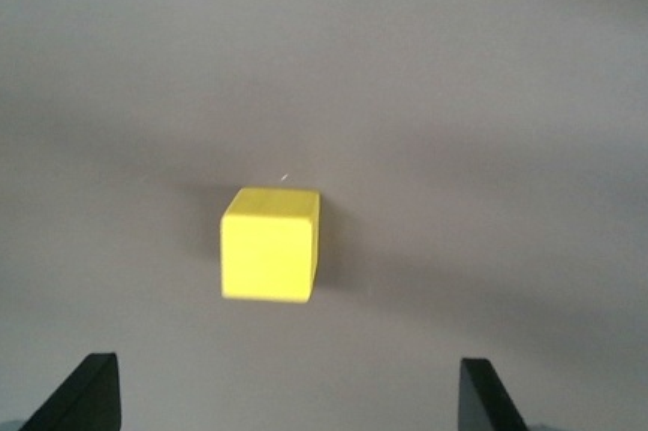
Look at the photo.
Q1. What width must the gripper clear to close on the yellow block? Give it in millimetres.
A1. 51mm

Q2. How far does the yellow block lie from the point of view of this shot? Give it in millimetres.
A2. 310mm

